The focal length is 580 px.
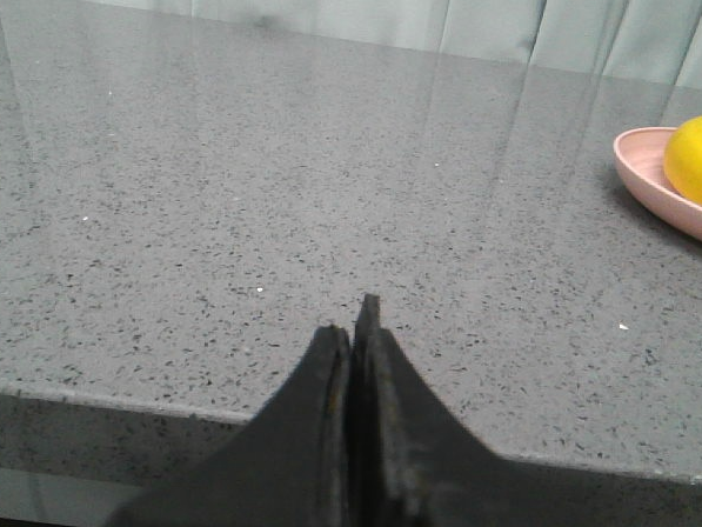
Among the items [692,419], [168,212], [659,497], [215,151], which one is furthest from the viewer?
[215,151]

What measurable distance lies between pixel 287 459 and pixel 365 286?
19.1 centimetres

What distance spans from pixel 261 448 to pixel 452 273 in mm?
214

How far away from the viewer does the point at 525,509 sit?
6.1 cm

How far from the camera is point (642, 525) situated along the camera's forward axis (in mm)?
193

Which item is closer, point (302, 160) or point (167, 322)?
point (167, 322)

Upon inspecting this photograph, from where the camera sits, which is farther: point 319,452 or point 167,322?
point 167,322

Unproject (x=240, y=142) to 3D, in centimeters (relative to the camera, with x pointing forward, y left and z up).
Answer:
(39.0, 7.5, 8.2)

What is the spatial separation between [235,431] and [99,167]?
0.21m

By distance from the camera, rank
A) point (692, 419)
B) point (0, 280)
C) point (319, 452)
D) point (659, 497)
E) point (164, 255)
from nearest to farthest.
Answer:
point (319, 452) < point (659, 497) < point (692, 419) < point (0, 280) < point (164, 255)

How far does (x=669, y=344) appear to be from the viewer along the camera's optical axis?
9.78 inches

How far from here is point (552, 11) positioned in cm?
70.0

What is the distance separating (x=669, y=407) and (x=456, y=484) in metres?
0.18

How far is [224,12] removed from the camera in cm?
73.1

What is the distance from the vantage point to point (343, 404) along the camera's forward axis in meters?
0.10

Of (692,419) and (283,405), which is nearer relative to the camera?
(283,405)

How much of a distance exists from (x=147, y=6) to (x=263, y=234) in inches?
23.07

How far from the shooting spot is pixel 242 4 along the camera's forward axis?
28.52 inches

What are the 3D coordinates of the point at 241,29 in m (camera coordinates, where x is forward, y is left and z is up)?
(0.713, 0.136, 0.291)

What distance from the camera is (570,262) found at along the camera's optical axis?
11.78 inches

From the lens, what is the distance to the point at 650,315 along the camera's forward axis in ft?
0.87

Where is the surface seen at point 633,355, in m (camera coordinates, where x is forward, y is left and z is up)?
(0.238, -0.116, -0.038)

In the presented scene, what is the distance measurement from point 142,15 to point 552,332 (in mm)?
667
